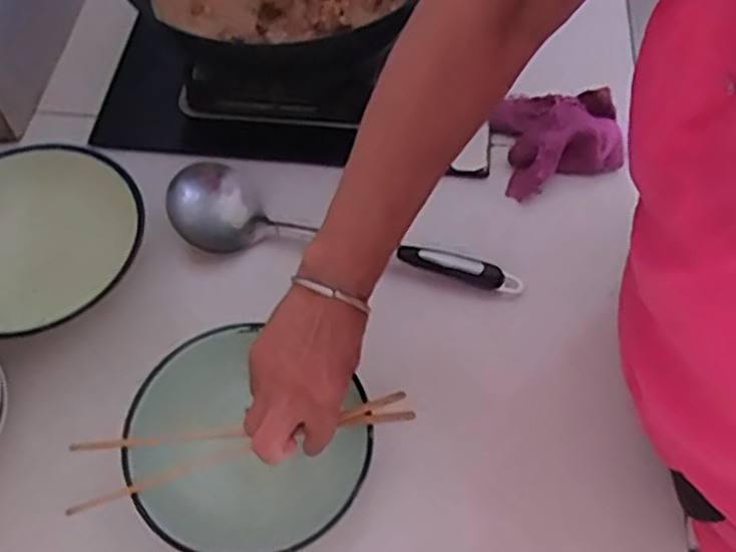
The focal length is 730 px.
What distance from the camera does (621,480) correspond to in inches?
29.18

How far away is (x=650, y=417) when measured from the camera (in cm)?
40.6

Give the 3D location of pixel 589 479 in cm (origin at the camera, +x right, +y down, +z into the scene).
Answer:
(22.5, 20.7, 74.6)

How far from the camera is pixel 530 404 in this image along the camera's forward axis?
2.529 feet

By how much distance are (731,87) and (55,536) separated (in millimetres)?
559

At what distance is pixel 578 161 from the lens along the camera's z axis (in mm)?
718

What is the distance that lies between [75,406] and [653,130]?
0.476 metres

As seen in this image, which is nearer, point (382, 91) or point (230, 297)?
point (382, 91)

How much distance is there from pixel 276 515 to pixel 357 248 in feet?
0.687

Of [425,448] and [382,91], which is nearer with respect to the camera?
[382,91]

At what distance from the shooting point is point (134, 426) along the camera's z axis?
541mm

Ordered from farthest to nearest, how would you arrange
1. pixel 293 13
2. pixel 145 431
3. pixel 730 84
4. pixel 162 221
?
pixel 293 13
pixel 162 221
pixel 145 431
pixel 730 84

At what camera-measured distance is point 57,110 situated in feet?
2.607

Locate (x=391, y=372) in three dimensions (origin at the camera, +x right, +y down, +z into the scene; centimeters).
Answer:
(2.4, 10.0, 75.7)

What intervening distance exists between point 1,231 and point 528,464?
1.804ft

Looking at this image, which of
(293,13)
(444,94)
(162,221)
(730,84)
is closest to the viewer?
(730,84)

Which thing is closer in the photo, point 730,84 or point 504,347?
point 730,84

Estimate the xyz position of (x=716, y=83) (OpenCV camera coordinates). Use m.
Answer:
(0.139, -0.076, 0.291)

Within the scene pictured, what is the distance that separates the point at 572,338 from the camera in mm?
782

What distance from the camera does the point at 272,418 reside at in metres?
0.483

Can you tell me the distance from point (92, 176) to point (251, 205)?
5.75 inches

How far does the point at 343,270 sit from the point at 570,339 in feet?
1.279

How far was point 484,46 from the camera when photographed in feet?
1.372
